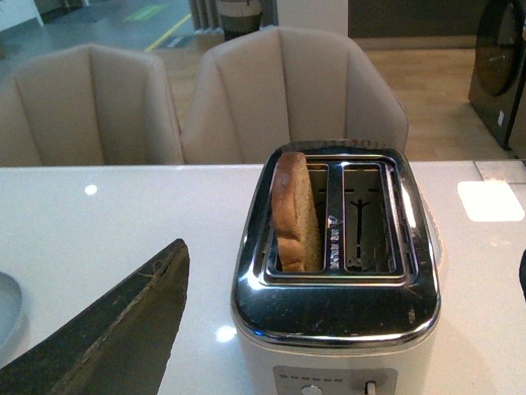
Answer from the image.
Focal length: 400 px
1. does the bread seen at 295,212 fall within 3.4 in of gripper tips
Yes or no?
No
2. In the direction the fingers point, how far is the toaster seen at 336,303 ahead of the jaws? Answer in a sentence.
To be level with the toaster seen at 336,303, the gripper must still advance 11.4 cm.
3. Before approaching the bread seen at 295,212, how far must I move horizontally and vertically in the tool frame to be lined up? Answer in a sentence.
To center the bread seen at 295,212 on the tool axis, the gripper moves 2.8 cm left and 11.9 cm down.
